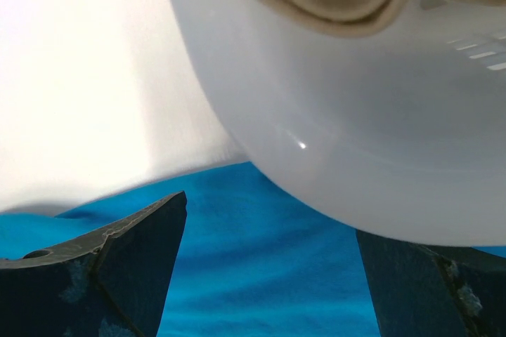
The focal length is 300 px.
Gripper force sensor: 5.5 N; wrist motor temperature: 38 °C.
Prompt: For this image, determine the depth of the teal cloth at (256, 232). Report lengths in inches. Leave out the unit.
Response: 6.8

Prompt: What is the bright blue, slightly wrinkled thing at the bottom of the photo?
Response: It looks like a piece of blue fabric.

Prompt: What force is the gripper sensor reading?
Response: 5.5 N

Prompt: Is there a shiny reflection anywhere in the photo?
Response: Yes, there is a small bright highlight on the smooth, pale rounded object.

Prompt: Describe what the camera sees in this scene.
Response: Two dark gripper fingers reach in from the bottom corners over a wrinkled blue cloth. A large, smooth, pale rounded object fills the upper right, with a beige shape partly visible at the top edge. The upper left is a plain whitish surface.

